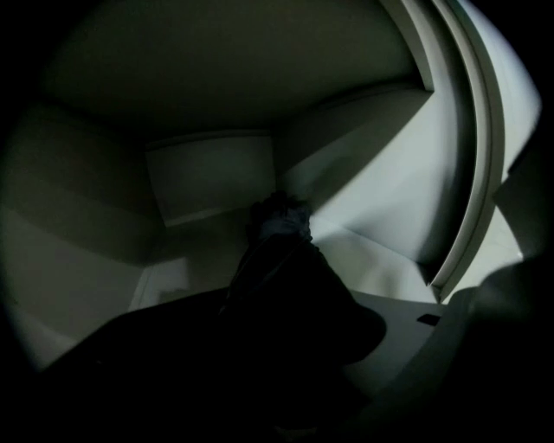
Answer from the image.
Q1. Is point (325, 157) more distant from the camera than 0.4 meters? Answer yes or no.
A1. No.

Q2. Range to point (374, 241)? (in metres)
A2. 0.160 meters.

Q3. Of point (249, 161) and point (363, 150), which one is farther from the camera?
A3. Point (249, 161).

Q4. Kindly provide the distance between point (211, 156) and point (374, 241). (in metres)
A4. 0.369 meters.

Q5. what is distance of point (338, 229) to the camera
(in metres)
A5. 0.209 meters.

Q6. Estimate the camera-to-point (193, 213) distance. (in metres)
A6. 0.303 meters.

